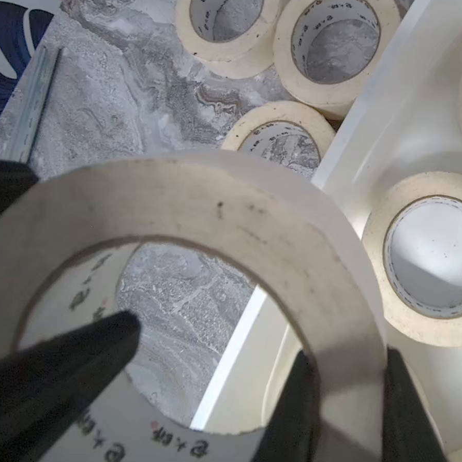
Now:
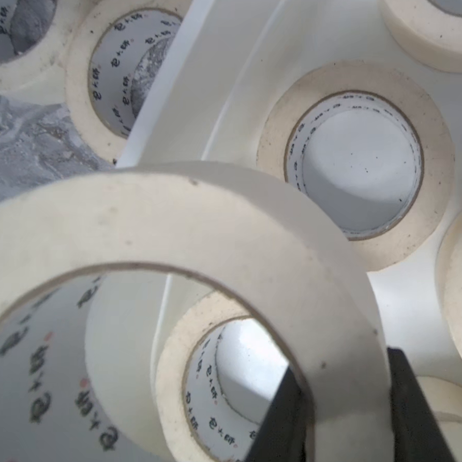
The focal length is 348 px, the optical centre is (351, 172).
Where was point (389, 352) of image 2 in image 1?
on the gripper
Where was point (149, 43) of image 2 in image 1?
[271, 140]
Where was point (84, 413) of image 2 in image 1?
moved
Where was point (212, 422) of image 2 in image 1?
out of view
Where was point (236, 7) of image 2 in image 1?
[361, 138]
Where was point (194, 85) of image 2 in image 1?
[328, 194]
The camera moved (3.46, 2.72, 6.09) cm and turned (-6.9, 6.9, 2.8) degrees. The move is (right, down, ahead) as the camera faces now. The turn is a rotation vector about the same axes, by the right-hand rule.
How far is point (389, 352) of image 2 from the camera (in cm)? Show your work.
In image 1: it moves with the camera, so can't triangulate
Estimated depth ≈ 9.1 cm
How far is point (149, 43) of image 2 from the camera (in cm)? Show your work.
In image 1: (271, 140)
Lens distortion: small, but non-square pixels can throw off triangulation
Estimated depth ≈ 25.3 cm
